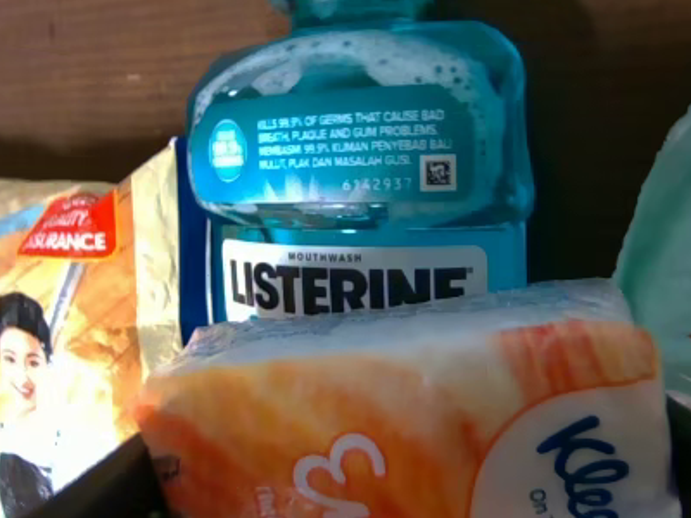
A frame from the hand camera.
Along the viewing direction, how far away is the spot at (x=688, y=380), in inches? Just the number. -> 3.0
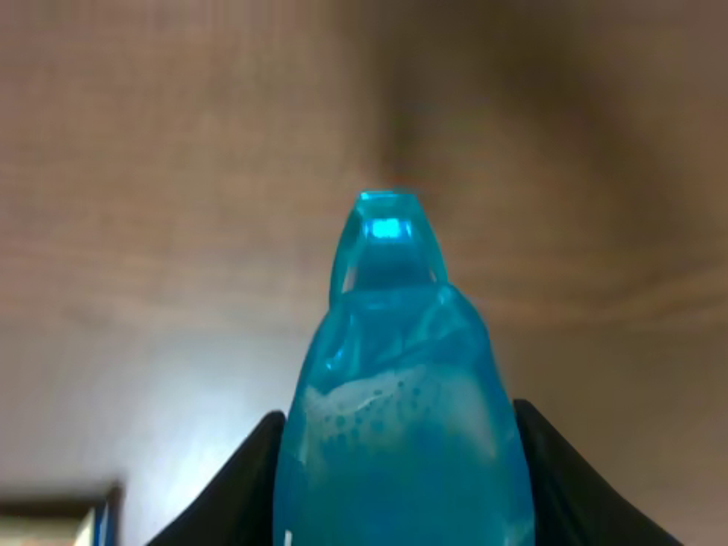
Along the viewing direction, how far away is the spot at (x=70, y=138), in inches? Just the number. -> 10.7
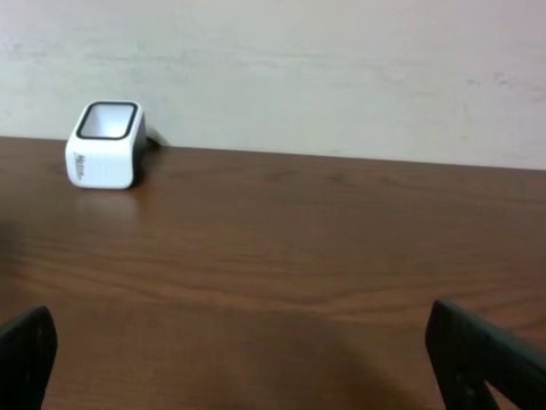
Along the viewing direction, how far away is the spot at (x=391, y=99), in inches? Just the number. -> 21.7
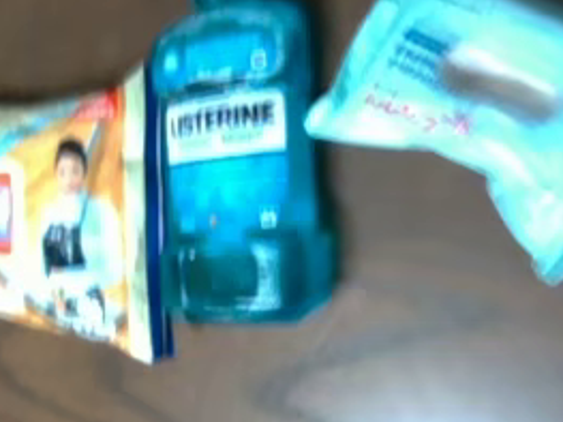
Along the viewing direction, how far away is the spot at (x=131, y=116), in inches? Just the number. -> 12.3
